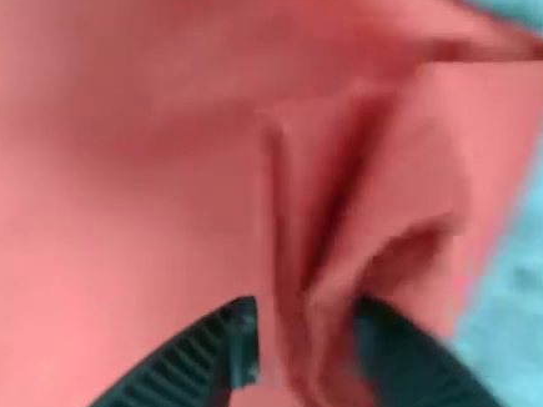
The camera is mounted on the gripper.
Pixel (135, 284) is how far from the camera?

14.8 centimetres, roughly.

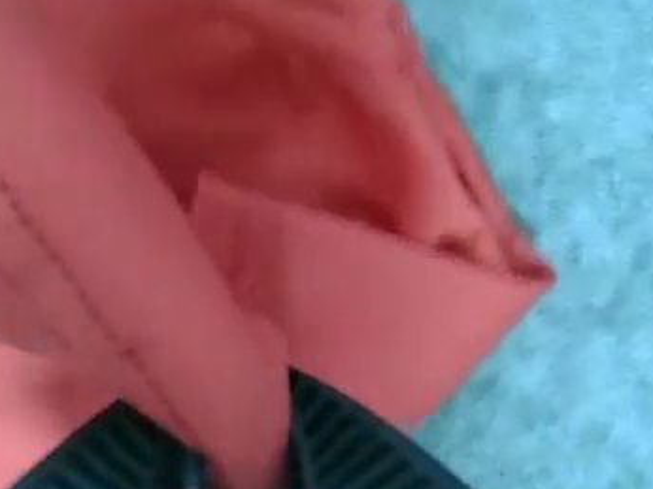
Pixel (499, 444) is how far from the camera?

21.3 centimetres, roughly.

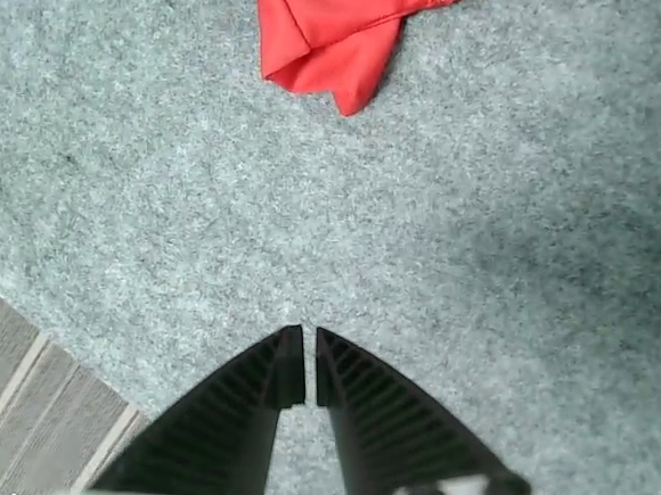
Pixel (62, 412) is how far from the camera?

94.6 centimetres, roughly.

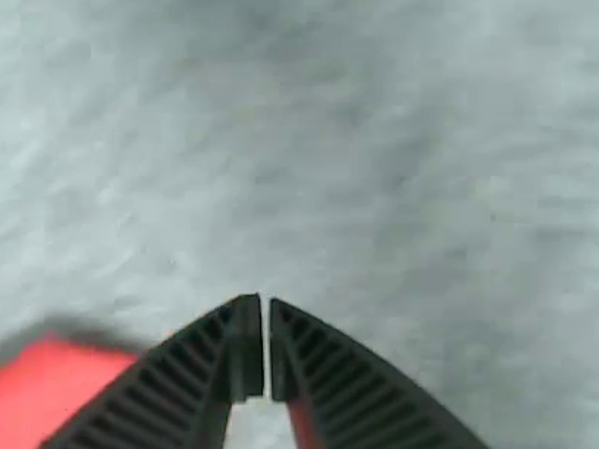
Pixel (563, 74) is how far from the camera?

18.7 centimetres, roughly.

